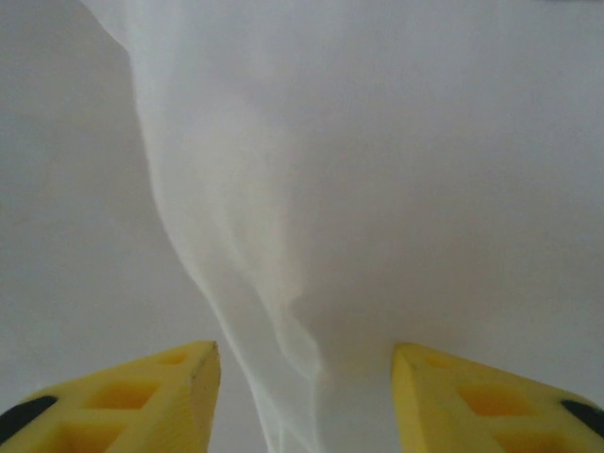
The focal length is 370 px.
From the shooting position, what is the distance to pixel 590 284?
0.385 feet

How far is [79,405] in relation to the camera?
0.203 ft

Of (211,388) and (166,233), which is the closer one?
(211,388)

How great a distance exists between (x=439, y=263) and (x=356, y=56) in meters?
0.078

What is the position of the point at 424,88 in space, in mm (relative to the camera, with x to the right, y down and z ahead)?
(42, -47, 125)

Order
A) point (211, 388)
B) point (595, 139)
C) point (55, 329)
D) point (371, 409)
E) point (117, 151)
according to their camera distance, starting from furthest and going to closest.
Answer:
point (55, 329) > point (117, 151) > point (371, 409) > point (595, 139) > point (211, 388)

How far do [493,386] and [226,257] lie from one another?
0.106 meters

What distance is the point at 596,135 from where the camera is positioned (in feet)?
0.372

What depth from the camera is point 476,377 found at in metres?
0.072

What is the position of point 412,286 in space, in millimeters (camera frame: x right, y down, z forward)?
(40, 21, 133)

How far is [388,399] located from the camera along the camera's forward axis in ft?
0.455

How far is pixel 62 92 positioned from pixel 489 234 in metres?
0.190

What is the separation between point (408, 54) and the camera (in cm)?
12.6

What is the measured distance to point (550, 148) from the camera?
0.117 meters

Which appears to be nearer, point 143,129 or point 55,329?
point 143,129

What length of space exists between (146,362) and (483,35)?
0.135 metres

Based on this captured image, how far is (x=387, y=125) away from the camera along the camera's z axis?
0.424ft

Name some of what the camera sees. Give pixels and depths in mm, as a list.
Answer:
- t-shirt (377, 189): 132 mm
